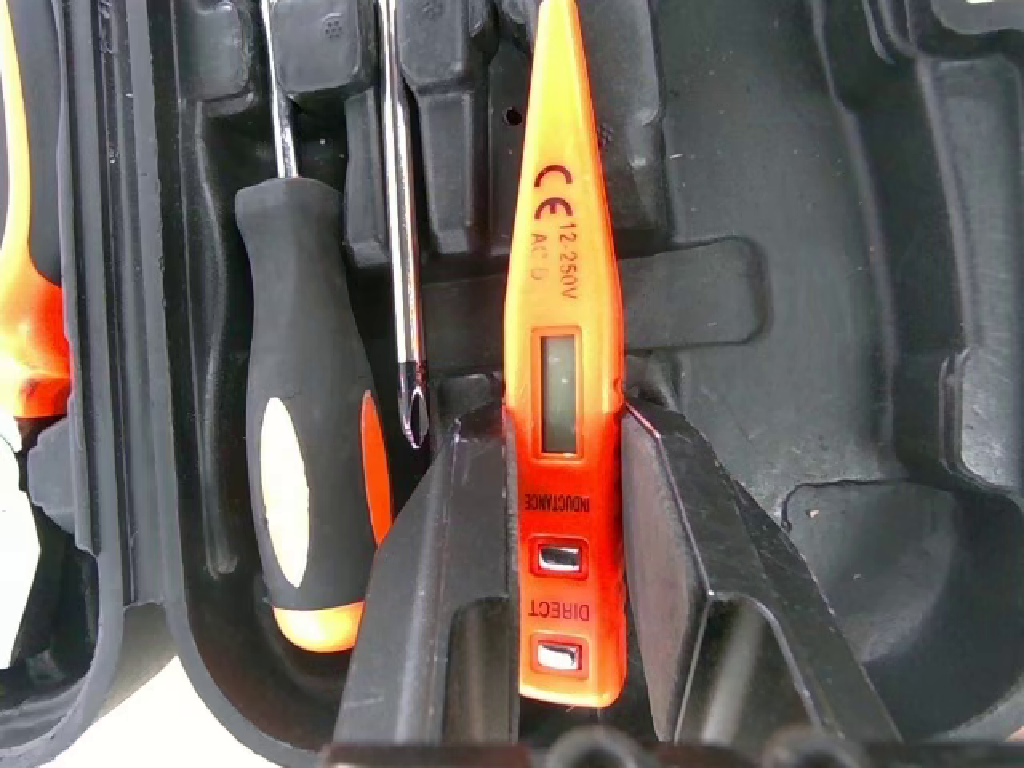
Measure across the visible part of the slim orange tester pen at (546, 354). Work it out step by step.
Physical size ≈ 1.8 cm
Edge pixels: (503, 354), (624, 354)
Apparent size = 624 − 503 = 121 px
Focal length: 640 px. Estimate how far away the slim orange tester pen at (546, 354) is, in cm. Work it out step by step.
Depth = focal length × physical size ÷ apparent size = 640 × 1.8 ÷ 121 = 9.5 cm
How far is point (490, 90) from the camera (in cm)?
11.1
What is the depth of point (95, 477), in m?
0.112
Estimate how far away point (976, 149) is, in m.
0.086
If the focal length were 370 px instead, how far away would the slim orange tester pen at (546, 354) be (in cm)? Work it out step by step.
Depth = focal length × physical size ÷ apparent size = 370 × 1.8 ÷ 121 = 5.5 cm
